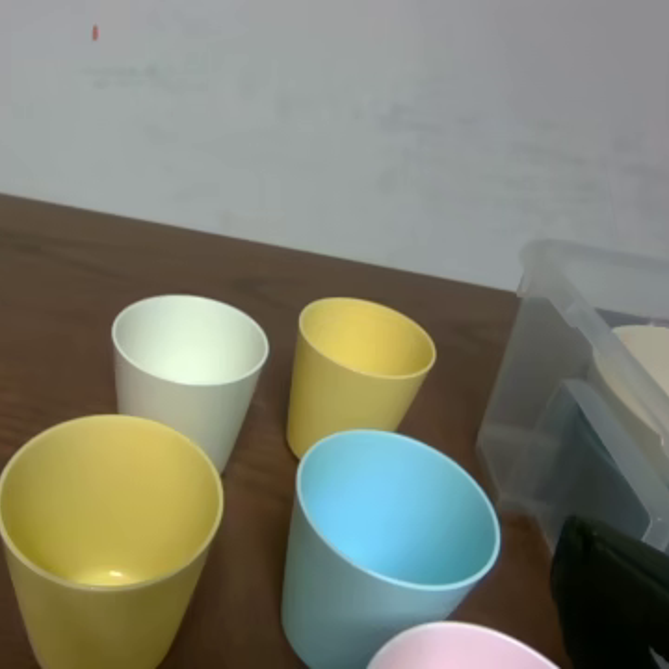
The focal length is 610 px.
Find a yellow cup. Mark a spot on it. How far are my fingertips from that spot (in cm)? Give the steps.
Where the fingertips would meet: at (246, 549), depth: about 9.5 cm
Yellow cup: at (367, 350), depth: about 35.8 cm
Ahead = object depth - fingertip depth = 35.8 - 9.5 = 26.3 cm
Right of the fingertips: about 6.8 cm
Down from the fingertips: about -2.5 cm
Total distance = sqrt(ahead^2 + right^2 + down^2) = sqrt(26.3^2 + 6.8^2 + (-2.5)^2) = 27.3 cm
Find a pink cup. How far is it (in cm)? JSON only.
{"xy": [445, 638], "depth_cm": 20.1}
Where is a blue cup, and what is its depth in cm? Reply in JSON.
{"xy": [394, 530], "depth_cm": 27.1}
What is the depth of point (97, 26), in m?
0.510
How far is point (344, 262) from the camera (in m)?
0.600
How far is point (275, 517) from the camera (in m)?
0.318
